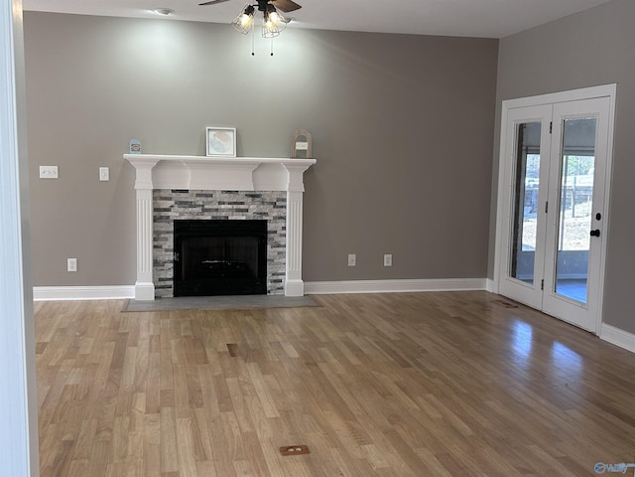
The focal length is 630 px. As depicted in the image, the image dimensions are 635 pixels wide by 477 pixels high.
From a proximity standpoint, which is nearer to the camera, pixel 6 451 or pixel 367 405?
pixel 6 451

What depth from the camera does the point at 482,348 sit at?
480 cm

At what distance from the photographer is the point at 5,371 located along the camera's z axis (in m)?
1.46

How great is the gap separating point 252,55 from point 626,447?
4.65 metres

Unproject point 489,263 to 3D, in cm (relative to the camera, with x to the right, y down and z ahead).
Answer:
(189, 28, 693)

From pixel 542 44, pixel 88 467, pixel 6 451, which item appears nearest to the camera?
pixel 6 451

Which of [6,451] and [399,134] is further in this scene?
[399,134]

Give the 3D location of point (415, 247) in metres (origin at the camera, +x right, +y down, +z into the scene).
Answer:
(1.05, 0.10, 6.79)

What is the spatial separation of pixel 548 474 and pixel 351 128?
432cm

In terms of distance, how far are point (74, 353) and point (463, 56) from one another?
4.77m

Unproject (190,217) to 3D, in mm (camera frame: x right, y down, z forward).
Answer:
(-1260, -211, 6227)

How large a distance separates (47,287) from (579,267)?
4.91 meters

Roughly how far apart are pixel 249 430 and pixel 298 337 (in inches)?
69.5

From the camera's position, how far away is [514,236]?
6.47 m

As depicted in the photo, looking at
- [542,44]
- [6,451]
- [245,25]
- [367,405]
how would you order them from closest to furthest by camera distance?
[6,451] < [367,405] < [245,25] < [542,44]

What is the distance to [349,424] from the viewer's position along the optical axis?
3342mm

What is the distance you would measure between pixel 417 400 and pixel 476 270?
352 centimetres

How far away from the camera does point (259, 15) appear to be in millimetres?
5734

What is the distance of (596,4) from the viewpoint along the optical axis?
5.13 m

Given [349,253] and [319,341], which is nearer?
[319,341]

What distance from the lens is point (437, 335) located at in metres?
5.14

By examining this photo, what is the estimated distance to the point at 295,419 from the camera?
3395 mm

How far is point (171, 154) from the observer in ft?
20.1
